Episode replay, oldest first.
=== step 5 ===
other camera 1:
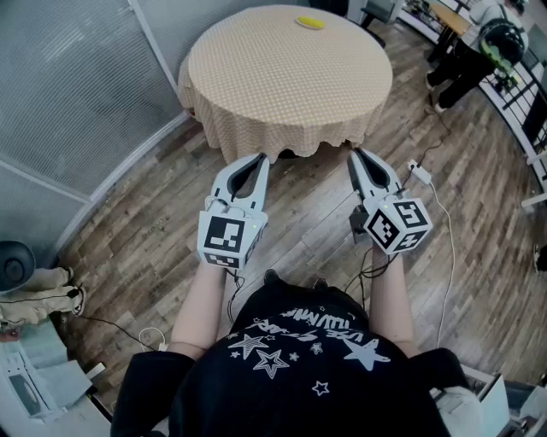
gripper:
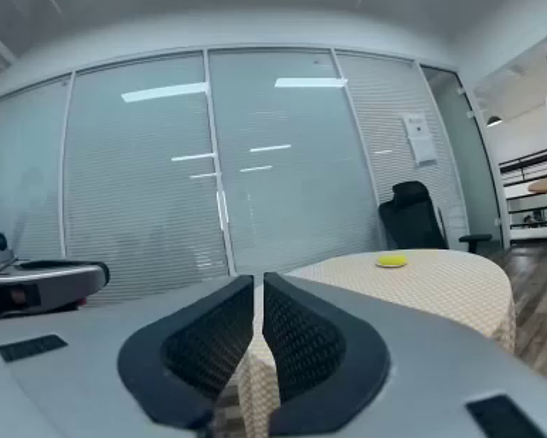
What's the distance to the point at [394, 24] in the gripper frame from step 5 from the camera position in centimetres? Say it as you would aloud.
one hundred sixty-nine centimetres
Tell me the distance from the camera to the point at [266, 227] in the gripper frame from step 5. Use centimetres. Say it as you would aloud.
one hundred thirty-six centimetres
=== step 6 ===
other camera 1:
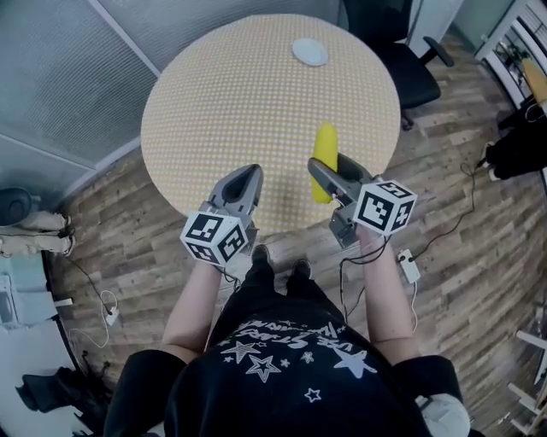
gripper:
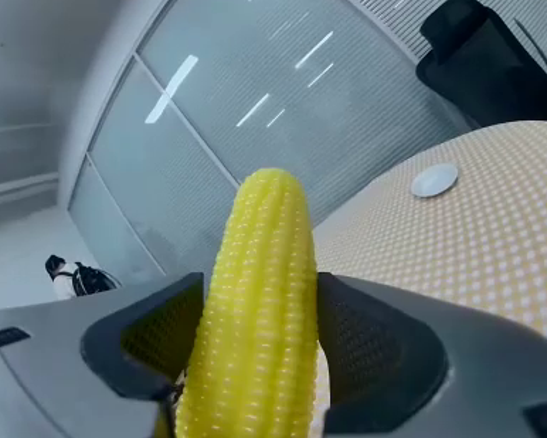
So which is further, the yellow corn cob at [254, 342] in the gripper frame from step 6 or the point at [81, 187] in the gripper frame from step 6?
the point at [81, 187] in the gripper frame from step 6
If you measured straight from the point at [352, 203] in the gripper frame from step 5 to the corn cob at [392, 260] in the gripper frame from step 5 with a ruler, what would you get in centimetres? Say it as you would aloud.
sixty-two centimetres
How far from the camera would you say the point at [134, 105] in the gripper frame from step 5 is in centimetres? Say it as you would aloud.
one hundred fourteen centimetres
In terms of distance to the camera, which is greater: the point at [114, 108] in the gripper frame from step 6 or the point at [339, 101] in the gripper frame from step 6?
the point at [114, 108] in the gripper frame from step 6
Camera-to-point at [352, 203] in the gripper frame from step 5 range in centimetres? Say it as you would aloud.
one hundred fifty centimetres
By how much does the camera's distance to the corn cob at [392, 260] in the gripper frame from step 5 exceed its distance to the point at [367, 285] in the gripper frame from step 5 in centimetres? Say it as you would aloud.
thirteen centimetres
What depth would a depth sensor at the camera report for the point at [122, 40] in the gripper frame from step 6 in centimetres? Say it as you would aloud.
one hundred two centimetres
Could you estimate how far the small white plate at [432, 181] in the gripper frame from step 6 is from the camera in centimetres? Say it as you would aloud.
fifty centimetres
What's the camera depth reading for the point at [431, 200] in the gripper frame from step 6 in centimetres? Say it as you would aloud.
forty-six centimetres
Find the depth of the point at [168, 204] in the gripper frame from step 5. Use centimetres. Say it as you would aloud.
one hundred twenty-two centimetres
